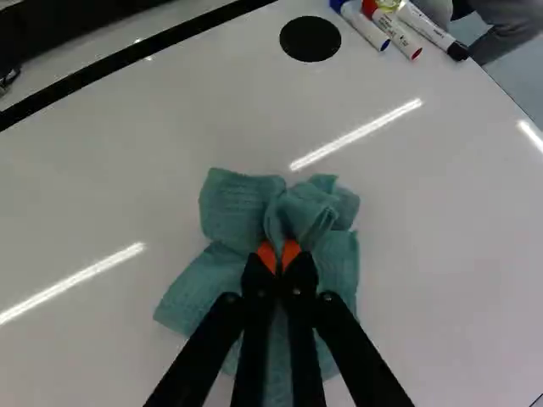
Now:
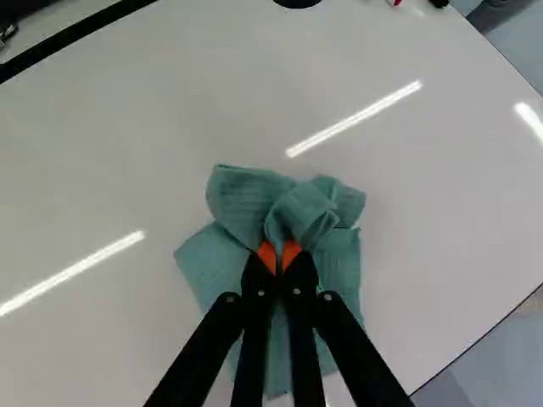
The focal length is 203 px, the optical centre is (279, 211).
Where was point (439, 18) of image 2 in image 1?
[456, 68]
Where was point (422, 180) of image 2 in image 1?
[445, 255]
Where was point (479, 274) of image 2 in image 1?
[504, 363]
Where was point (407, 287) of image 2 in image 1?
[430, 380]
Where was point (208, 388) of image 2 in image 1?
on the gripper
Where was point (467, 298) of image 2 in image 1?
[491, 391]
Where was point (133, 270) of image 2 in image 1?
[132, 354]
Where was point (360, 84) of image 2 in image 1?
[376, 146]
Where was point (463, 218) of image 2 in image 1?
[489, 299]
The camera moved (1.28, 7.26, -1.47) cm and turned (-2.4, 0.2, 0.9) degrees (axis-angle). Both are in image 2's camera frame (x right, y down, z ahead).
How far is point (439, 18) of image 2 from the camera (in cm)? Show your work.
In image 1: (456, 68)
Lens distortion: too large to triangulate
Depth ≈ 28.6 cm
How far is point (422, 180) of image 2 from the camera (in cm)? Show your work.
In image 1: (445, 255)
Lens distortion: small
Corrected for the turn = (445, 255) rotated by (2.4, -0.2, -0.9) degrees = (443, 243)
Parallax in y = 243 - 180 = 63 px
Pixels from centre = 243 - 211 = 32 px
Depth = (focal length · move down - pixels from centre · move ahead) / parallax = (203 · 7.26 - 32 · (-1.47)) / 63 = (1473.78 - (-47.04)) / 63 = 1520.82 / 63 = 24.1 cm
